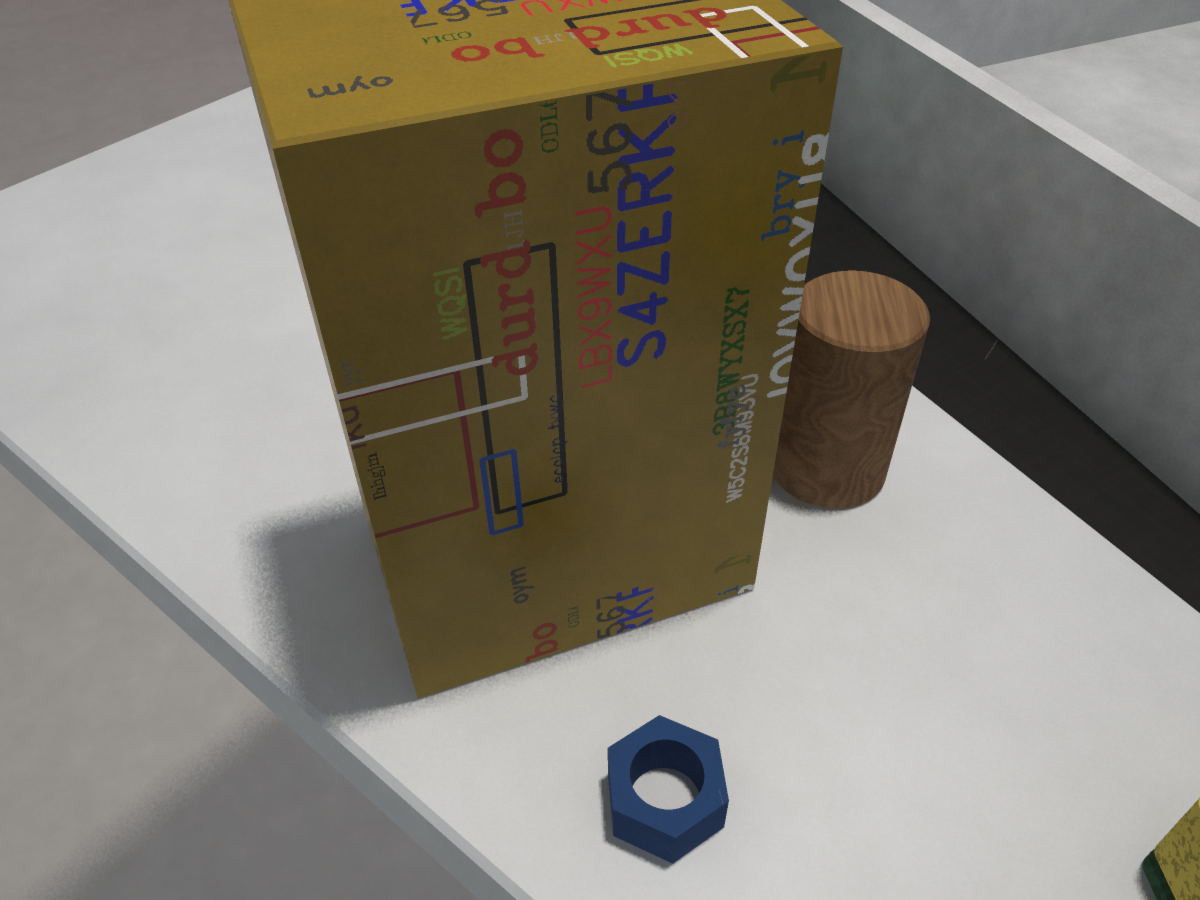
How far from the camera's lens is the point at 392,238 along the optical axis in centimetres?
16.0

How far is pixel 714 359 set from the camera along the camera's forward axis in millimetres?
207

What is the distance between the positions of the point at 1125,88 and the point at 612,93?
1.428 ft

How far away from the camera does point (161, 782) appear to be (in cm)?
120.3

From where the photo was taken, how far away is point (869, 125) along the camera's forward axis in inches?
15.21

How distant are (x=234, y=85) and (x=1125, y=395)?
2.724 m

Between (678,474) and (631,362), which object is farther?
(678,474)

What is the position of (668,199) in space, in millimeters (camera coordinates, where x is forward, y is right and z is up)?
(175, 12, 45)

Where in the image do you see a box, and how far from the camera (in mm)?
(549,293), 179 mm

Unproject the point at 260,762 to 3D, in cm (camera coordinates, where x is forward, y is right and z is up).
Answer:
(122.0, -42.2, -38.8)

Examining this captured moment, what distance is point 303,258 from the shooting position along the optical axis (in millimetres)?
157

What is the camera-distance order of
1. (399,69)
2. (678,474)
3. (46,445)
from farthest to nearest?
(46,445) → (678,474) → (399,69)

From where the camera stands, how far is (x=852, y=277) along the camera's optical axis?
0.274 m

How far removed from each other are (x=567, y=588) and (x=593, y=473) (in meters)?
0.039

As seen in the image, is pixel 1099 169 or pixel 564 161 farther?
pixel 1099 169

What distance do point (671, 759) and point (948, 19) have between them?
40.4cm

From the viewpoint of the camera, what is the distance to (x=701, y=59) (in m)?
0.162

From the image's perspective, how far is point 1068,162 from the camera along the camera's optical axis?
0.984ft
